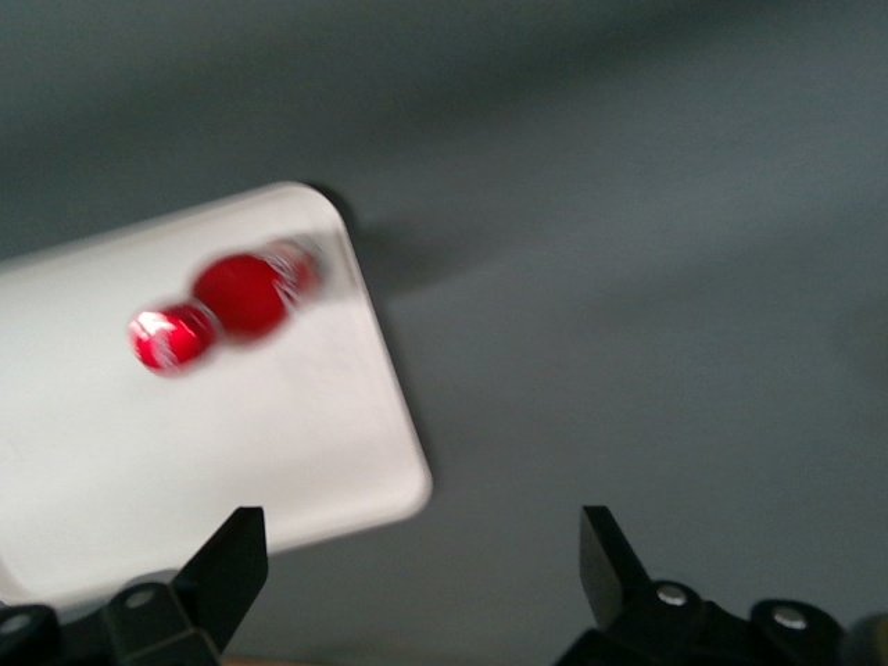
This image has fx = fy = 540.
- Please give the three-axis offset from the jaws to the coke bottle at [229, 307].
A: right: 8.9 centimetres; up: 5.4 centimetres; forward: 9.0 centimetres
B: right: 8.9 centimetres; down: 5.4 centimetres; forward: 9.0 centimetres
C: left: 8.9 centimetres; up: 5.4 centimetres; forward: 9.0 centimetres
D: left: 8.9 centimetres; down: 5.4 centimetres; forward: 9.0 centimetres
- C
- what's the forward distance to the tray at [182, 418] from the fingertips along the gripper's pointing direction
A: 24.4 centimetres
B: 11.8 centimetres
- A
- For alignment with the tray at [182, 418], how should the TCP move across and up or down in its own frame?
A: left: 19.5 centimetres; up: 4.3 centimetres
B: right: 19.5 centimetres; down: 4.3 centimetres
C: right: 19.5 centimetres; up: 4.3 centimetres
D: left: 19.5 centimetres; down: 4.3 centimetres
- D
